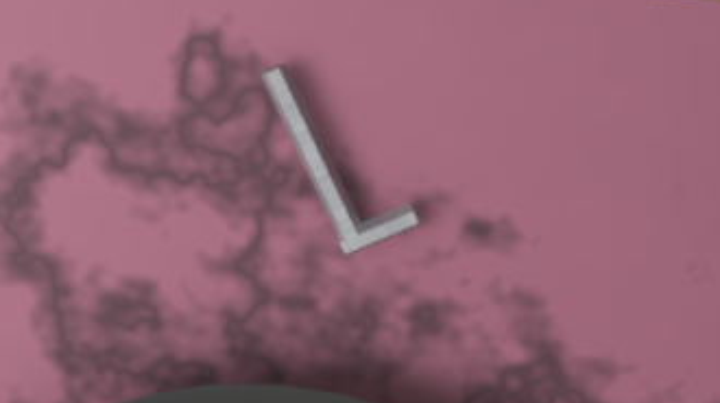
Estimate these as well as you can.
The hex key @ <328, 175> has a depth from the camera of 14 inches.
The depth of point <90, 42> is 13 inches.
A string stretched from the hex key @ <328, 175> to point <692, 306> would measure 5 inches.
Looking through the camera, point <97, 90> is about 14 inches away.
